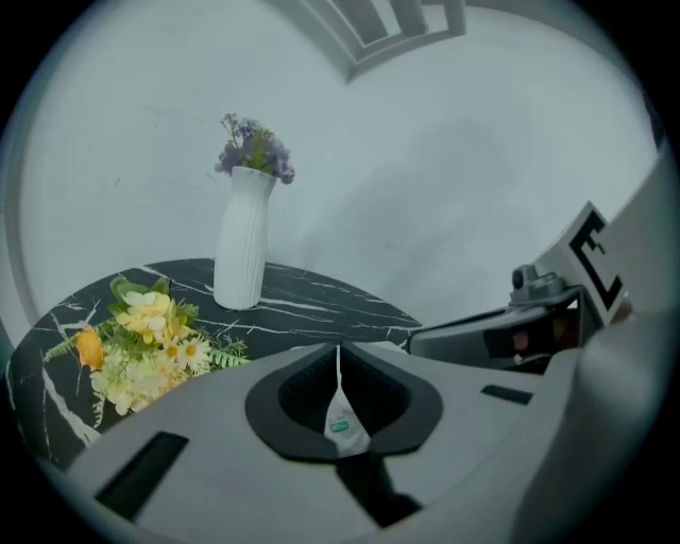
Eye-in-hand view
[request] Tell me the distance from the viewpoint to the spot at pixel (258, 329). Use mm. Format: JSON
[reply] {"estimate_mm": 237}
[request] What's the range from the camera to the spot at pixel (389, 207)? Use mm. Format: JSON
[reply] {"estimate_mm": 486}
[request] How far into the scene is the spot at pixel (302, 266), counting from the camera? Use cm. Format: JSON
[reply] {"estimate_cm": 69.8}
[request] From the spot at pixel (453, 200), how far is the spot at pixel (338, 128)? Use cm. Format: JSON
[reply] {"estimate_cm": 54.6}
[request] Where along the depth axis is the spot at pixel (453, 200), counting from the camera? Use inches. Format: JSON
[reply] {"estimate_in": 15.0}
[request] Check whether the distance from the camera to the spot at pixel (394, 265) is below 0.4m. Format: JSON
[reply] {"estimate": false}
